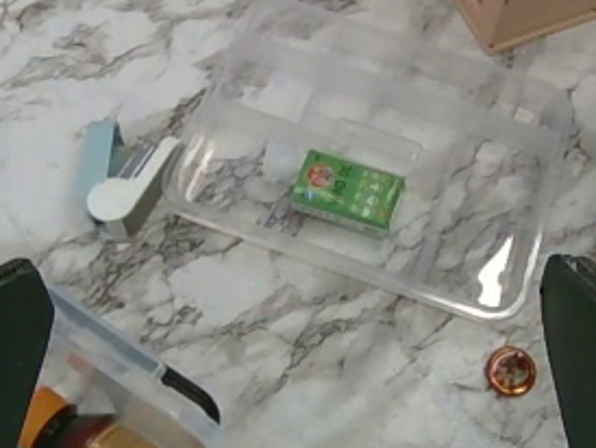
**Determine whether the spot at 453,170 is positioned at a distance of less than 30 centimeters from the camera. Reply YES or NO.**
NO

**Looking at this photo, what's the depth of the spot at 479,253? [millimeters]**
It's 479 millimeters away.

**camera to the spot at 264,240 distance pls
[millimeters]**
About 460 millimeters.

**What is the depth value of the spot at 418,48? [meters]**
0.534 meters from the camera.

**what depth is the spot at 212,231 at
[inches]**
Around 18.9 inches.

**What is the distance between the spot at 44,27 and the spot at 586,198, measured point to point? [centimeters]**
Roughly 34.8 centimeters in a straight line.

